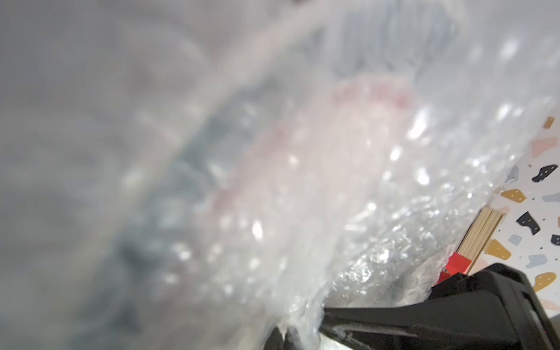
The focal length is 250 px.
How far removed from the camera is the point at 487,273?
12.0 cm

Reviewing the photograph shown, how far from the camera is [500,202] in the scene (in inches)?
21.23

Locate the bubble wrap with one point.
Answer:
(338,204)

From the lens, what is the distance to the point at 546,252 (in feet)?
1.60

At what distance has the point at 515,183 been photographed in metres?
0.52

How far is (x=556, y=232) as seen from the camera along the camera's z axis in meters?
0.48

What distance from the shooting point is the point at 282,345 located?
0.08m
